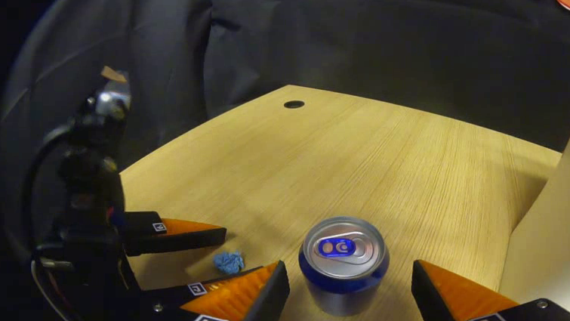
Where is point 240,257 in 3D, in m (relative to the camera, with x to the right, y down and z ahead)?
(-0.059, 0.129, 0.266)

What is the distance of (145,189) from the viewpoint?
0.408m

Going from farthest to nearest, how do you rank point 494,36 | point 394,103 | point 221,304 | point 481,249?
point 394,103 → point 494,36 → point 481,249 → point 221,304

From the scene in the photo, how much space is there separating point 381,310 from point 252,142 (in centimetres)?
40.8

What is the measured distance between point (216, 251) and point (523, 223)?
0.390 metres

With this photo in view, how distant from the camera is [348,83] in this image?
2.137ft

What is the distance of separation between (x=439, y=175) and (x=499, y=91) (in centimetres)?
30.4

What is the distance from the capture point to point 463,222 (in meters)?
0.249

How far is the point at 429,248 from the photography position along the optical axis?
23.2cm

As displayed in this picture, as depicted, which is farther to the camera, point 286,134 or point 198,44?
point 198,44

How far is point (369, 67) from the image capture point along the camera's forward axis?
568 mm

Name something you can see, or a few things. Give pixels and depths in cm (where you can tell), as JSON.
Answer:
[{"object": "paper wad", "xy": [228, 260], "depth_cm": 26.3}, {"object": "can", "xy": [343, 263]}]

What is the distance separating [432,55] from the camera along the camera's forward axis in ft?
1.408

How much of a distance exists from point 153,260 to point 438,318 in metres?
0.335

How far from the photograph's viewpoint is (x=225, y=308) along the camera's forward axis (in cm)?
9.7

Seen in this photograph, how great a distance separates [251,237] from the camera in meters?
0.295

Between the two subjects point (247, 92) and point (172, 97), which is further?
point (247, 92)

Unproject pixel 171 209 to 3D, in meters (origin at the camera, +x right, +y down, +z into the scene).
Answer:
(-0.190, 0.086, 0.356)
